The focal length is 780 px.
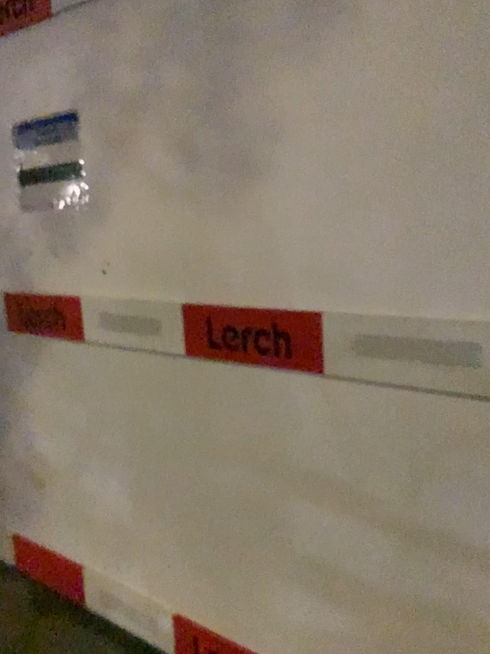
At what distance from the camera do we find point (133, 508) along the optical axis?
8.23 feet

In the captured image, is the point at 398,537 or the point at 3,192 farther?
the point at 3,192

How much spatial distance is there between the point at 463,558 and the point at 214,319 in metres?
0.87

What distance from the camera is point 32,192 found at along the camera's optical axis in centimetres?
265

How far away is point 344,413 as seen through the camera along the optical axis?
5.99 feet

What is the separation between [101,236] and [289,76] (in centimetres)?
87

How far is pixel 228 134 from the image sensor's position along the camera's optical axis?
6.44 ft

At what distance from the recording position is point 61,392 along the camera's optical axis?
108 inches

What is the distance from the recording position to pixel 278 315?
191 cm

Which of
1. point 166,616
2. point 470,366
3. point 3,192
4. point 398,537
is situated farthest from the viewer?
point 3,192

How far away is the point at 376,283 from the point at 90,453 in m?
1.36

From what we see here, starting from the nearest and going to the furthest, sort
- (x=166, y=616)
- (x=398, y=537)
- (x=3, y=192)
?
(x=398, y=537) < (x=166, y=616) < (x=3, y=192)

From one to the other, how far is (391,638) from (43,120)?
73.6 inches

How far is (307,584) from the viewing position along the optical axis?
1993mm

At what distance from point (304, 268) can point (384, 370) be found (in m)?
0.32

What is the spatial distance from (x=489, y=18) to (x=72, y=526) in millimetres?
2168

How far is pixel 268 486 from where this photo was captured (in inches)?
80.6

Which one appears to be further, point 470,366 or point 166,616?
point 166,616

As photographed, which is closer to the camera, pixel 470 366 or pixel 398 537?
pixel 470 366

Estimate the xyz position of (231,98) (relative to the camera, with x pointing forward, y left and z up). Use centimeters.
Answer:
(194, 3, 56)

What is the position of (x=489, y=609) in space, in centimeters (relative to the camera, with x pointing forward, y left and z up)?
(162, -51, -59)

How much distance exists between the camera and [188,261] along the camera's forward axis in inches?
84.2

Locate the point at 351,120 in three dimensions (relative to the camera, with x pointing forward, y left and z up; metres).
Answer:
(1.70, -0.23, 0.45)
